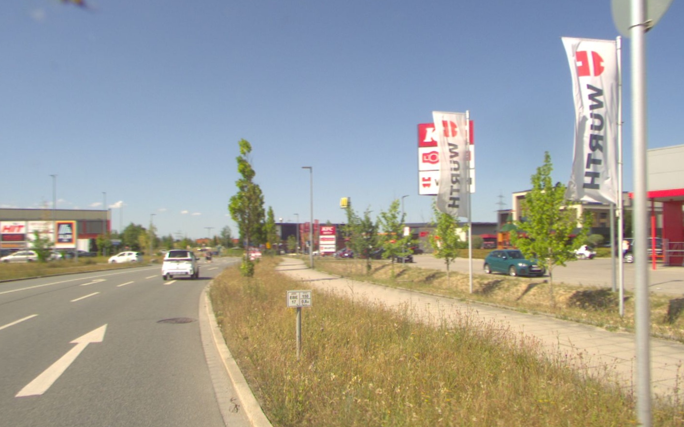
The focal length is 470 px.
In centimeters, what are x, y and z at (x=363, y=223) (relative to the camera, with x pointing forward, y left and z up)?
(3579, -157, -71)

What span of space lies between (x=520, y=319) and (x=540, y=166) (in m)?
8.40

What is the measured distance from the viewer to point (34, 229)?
49156 mm

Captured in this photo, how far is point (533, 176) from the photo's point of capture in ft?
51.9

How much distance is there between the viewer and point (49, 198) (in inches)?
1784

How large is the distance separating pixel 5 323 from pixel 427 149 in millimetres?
67575

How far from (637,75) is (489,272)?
86.4ft

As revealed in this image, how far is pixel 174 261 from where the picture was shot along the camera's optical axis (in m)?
22.9

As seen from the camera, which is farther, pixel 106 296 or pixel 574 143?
pixel 106 296

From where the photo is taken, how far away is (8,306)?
11567mm

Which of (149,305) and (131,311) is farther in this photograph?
(149,305)

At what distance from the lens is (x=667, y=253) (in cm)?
3102

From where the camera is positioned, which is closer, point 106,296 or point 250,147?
point 106,296

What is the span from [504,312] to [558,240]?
23.4ft

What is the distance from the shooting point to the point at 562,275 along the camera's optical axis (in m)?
25.5

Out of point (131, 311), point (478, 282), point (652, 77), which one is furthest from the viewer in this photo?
point (478, 282)

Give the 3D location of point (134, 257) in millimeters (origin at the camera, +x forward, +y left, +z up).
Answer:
(54097, 24088, -4918)

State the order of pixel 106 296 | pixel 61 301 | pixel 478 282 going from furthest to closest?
pixel 478 282 > pixel 106 296 > pixel 61 301

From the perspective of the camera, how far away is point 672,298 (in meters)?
15.5

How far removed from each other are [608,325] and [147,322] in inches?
328

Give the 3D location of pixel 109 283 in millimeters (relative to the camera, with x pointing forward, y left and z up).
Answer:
(19231, 9631, -2797)

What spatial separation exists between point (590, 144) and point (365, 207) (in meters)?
25.3

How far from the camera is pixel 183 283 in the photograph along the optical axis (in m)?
19.4
